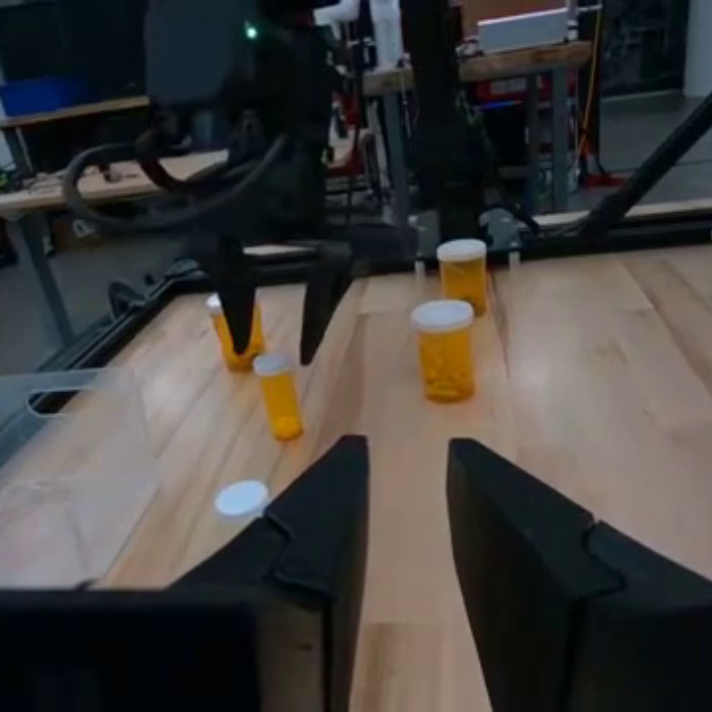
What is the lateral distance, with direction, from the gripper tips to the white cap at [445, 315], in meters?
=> right: 0.050m
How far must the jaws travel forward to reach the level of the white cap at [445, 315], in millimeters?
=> 348mm
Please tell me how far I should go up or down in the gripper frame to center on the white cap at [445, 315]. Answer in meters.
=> down: 0.070m
